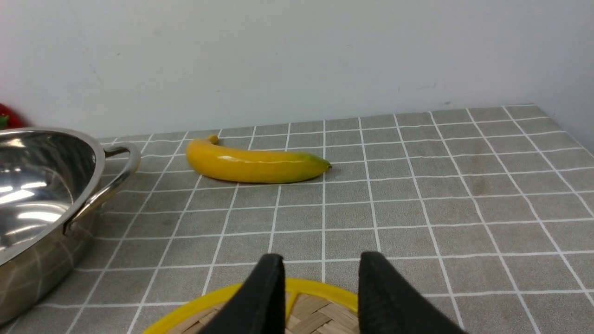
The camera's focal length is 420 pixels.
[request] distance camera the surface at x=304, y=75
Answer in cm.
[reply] 52.4 cm.
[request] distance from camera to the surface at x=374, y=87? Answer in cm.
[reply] 53.0 cm.
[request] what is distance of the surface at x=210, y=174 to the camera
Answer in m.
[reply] 0.457 m.
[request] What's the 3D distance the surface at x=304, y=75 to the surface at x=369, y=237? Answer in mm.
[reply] 248 mm.
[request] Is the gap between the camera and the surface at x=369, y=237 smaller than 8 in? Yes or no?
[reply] No.
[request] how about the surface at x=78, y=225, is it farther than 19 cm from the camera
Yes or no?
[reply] Yes.
